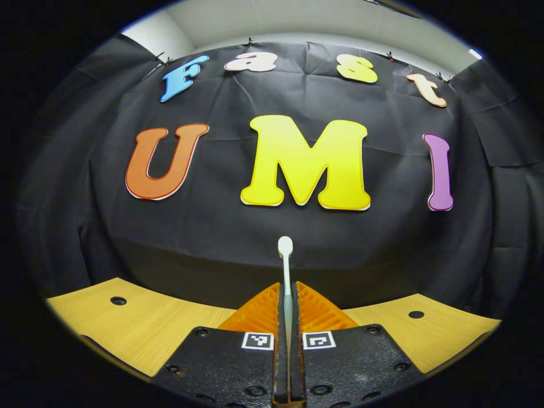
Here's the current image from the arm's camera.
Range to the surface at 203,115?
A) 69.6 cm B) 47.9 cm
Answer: B
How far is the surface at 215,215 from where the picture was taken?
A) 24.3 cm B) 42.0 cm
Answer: B
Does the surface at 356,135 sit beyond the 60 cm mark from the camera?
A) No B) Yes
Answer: A
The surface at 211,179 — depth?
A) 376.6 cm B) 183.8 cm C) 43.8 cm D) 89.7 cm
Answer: C
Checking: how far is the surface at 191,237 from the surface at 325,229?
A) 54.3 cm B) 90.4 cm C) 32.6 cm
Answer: C
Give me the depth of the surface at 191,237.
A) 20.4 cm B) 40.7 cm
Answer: B
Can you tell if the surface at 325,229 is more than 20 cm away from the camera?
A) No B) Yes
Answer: B
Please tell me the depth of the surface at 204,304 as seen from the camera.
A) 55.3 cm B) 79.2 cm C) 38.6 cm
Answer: C
